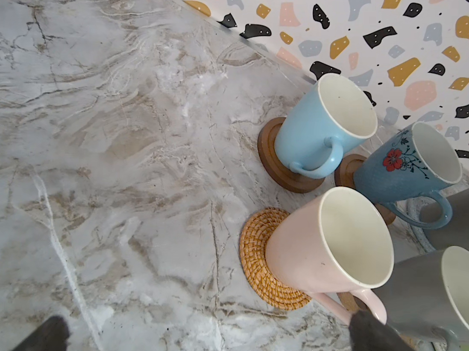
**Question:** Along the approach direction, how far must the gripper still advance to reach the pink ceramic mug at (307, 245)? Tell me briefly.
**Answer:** 4.9 inches more.

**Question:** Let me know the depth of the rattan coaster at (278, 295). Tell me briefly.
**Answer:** It's roughly 12.0 inches from the lens.

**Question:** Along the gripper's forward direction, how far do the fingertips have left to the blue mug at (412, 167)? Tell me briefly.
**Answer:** 9.4 inches forward.

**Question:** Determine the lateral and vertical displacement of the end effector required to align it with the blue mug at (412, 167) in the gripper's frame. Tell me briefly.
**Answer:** The gripper should go 9.5 inches right and 2.6 inches down.

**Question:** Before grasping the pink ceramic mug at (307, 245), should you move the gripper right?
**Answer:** Yes

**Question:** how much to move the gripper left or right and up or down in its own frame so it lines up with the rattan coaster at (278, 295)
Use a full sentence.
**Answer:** It's 3.0 inches right and 6.5 inches down in the gripper's frame.

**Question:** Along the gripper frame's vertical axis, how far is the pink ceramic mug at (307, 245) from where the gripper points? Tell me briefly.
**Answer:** You'd move 3.0 inches down.

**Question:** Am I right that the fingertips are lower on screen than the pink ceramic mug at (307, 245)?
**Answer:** Yes.

